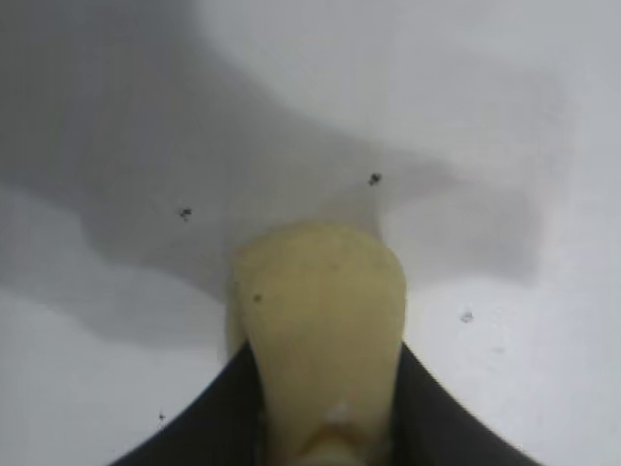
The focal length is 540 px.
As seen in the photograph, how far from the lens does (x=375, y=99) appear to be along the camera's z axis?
4.91 inches

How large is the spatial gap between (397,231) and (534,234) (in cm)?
3.3

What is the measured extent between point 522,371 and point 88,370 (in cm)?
11.1

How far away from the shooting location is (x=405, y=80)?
0.405 feet

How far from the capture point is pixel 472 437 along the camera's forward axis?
2.99 inches

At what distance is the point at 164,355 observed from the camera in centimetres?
14.1

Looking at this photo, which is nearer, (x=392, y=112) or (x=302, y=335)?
(x=302, y=335)

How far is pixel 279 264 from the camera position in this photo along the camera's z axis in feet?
0.387

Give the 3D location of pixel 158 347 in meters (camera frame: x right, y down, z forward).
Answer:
(-0.038, 0.029, 0.141)

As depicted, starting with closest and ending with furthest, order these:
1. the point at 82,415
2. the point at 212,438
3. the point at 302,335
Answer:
the point at 212,438 < the point at 302,335 < the point at 82,415

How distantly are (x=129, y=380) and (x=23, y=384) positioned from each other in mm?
27

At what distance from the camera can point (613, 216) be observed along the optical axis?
13.0 cm

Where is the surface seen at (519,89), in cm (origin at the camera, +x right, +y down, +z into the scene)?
(4.8, -3.3, 12.3)

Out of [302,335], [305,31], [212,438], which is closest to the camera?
[212,438]

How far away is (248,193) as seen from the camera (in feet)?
0.429

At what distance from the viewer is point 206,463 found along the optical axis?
0.224 feet

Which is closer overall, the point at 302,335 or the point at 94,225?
the point at 302,335

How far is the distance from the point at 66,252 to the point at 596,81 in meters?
0.131

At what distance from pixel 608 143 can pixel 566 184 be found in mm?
13

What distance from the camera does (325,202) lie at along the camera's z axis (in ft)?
0.428

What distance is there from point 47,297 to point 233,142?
2.40 inches

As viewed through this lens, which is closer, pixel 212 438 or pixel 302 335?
pixel 212 438

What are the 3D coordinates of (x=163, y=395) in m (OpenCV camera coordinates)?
(-0.038, 0.042, 0.144)
